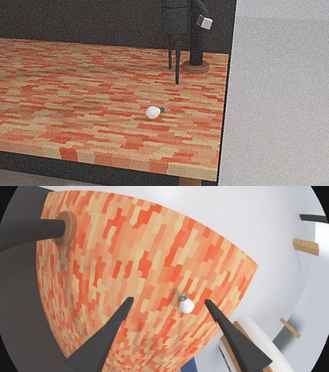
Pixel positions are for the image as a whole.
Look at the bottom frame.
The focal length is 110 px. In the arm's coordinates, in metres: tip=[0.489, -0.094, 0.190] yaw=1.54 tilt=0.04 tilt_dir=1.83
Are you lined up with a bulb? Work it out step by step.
Bulb: at (185, 304)
Spot straight below the gripper: (166, 277)
Gap right in the picture ≈ 0.040 m
Gap up in the picture ≈ -0.047 m
Picture right, in the arm's axes = (cos(yaw), sin(yaw)) = (cos(1.54), sin(1.54)) = (0.031, 1.000)
Picture up, in the arm's axes = (-sin(yaw), cos(yaw)) = (-1.000, 0.031)
Move = gap right × picture right + gap up × picture up = 0.040 × (0.031, 1.000) + (-0.047) × (-1.000, 0.031) = (0.048, 0.039) m
Goal = tip + move = (0.489, -0.094) + (0.048, 0.039) = (0.537, -0.055) m
Distance to move = √(0.048² + 0.039²) = 0.062 m
Lined up (within 0.02 m)? 0.062 ≥ 0.02, so no
